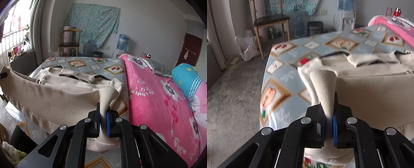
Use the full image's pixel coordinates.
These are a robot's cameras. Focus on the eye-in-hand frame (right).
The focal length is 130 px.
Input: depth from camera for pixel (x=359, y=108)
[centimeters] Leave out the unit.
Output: 13.1
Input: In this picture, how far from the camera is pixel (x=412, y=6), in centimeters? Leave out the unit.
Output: 175.2
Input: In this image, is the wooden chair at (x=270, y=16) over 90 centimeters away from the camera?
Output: yep
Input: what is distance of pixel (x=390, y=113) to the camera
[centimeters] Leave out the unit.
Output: 13.0
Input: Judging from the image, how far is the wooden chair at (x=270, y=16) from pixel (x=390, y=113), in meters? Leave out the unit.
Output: 1.588
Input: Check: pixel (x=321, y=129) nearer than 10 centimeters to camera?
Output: yep
